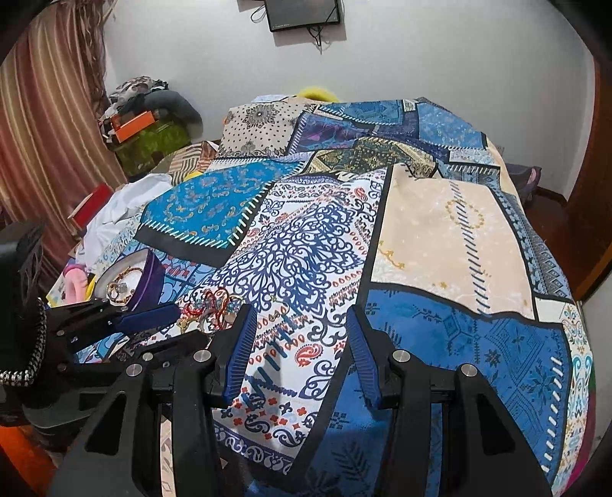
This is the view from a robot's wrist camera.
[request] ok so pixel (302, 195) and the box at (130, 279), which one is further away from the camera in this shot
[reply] Pixel (302, 195).
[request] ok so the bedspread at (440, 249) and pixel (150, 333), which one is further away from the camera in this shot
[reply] The bedspread at (440, 249).
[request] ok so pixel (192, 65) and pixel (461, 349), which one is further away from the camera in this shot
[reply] Pixel (192, 65).
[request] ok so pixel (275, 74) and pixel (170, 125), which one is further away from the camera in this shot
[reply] Pixel (170, 125).
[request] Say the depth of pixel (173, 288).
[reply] ~24 centimeters.
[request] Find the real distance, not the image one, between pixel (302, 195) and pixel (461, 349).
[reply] ~25 centimeters.
